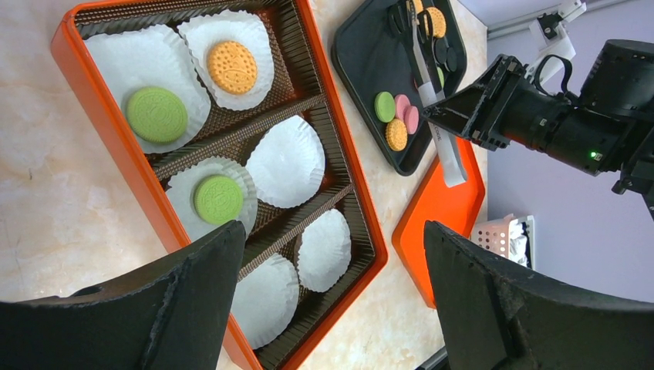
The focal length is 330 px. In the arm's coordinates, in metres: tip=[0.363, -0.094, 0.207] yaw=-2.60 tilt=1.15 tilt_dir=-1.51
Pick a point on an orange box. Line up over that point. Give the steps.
Orange box: at (116, 146)
Spot straight below the gripper: (176, 219)
Error right in the image ≈ -0.051 m
Error up in the image ≈ 0.051 m
Image right, in the arm's axes = (cos(yaw), sin(yaw)) = (cos(-2.60), sin(-2.60)) = (-0.857, -0.516)
Image up, in the arm's axes = (-sin(yaw), cos(yaw)) = (0.516, -0.857)
Move = error right · image right + error up · image up = -0.051 · (-0.857, -0.516) + 0.051 · (0.516, -0.857) = (0.070, -0.017) m
Goal = tip + move = (0.363, -0.094) + (0.070, -0.017) = (0.433, -0.111) m
Length of the move = √(0.070² + (-0.017)²) = 0.072 m
Lined up before moving (within 0.02 m)? 0.072 ≥ 0.02, so no
